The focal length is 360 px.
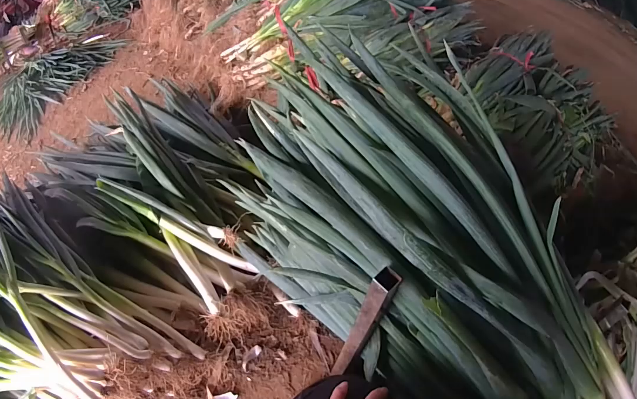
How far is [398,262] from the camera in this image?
408 mm

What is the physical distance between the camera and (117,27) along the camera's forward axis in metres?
2.390

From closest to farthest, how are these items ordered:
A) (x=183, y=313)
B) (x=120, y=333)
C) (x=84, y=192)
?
(x=120, y=333)
(x=183, y=313)
(x=84, y=192)

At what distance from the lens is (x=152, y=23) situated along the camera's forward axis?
203.0 centimetres

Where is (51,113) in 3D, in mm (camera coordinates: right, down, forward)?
(-1504, -529, 1625)

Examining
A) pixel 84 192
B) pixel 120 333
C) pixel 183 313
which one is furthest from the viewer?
pixel 84 192

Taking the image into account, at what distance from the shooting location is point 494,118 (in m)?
0.998

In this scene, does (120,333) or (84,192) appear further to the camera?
(84,192)

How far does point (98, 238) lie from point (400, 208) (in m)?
0.856

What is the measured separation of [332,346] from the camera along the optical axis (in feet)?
2.678

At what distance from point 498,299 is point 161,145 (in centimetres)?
91.6

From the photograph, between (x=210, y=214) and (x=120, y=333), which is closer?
(x=120, y=333)

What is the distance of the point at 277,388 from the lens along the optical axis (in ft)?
2.454

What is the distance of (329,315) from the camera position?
61.6 centimetres

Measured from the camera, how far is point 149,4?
6.656 feet

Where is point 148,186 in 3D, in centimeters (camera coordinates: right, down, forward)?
(-45.6, -3.9, 89.9)

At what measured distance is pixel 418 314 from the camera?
0.408 metres

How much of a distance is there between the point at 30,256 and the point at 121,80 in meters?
1.443

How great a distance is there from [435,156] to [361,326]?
241 mm

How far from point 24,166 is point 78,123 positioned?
36.3 centimetres

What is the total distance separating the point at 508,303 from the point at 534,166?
784 mm

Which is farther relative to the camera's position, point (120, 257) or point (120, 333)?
point (120, 257)

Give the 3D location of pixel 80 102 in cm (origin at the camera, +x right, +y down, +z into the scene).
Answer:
(-129.1, -56.8, 164.2)
